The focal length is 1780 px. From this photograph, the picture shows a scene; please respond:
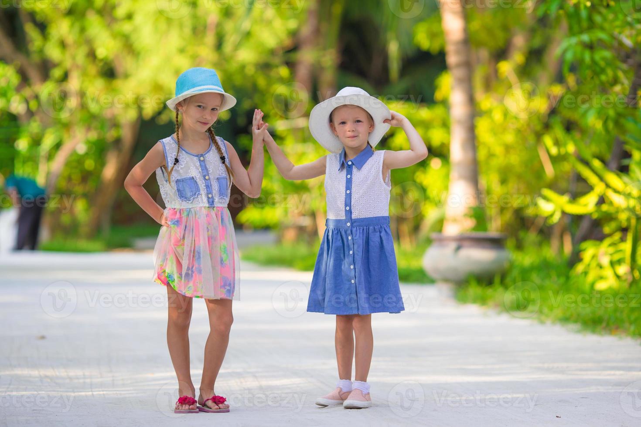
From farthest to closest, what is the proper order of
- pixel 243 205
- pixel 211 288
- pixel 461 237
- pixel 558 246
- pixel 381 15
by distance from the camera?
pixel 243 205
pixel 381 15
pixel 558 246
pixel 461 237
pixel 211 288

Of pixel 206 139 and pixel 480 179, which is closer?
pixel 206 139

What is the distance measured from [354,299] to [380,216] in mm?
489

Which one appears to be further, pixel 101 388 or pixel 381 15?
pixel 381 15

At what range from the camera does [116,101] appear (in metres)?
33.1

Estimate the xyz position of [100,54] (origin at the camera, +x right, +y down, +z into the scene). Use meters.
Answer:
(-4.09, -2.95, 33.06)

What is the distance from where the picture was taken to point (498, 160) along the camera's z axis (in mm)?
24984

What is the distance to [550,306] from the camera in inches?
594

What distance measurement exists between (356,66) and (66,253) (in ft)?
60.0

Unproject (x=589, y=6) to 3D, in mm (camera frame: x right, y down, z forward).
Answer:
(1935, -1490, 12805)

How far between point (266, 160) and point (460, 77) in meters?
10.5

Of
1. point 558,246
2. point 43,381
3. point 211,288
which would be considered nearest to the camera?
point 211,288

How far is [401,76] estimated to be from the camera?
48531 mm

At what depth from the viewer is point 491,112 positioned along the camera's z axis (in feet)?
84.8

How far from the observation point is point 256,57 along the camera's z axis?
102ft

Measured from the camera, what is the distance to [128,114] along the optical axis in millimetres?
32781

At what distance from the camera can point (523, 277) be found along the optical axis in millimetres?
18359

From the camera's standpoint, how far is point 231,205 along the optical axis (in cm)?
5247

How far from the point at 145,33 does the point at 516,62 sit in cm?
628

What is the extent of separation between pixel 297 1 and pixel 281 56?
312 centimetres

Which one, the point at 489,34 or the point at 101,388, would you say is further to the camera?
the point at 489,34

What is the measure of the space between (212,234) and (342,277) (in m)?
0.63

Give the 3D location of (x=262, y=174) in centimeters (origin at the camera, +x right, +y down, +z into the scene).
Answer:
(-27, -18, 837)
